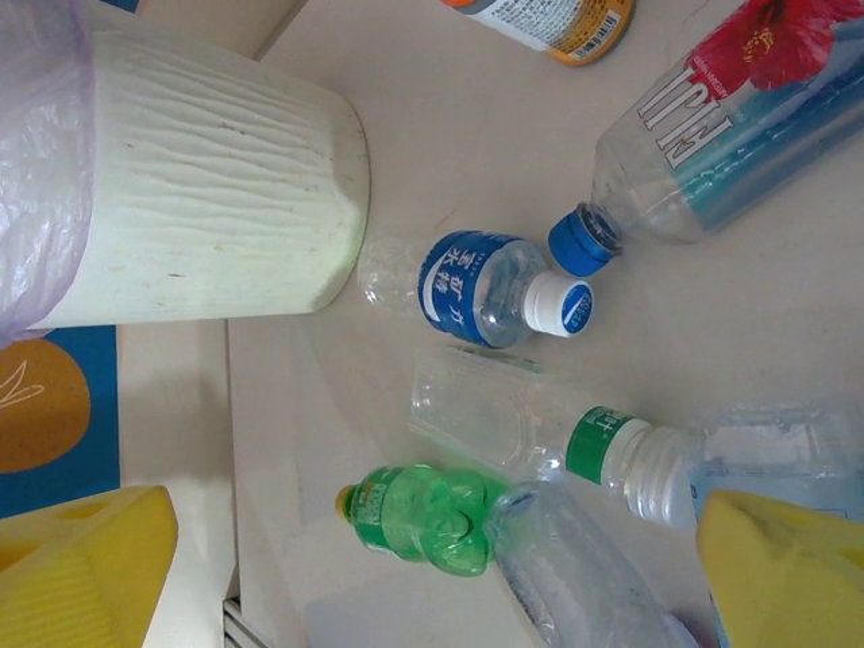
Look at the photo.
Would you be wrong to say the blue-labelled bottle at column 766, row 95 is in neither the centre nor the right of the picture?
yes
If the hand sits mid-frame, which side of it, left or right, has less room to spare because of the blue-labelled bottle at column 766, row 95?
right
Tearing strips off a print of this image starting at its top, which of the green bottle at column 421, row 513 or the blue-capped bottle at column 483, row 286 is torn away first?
the blue-capped bottle
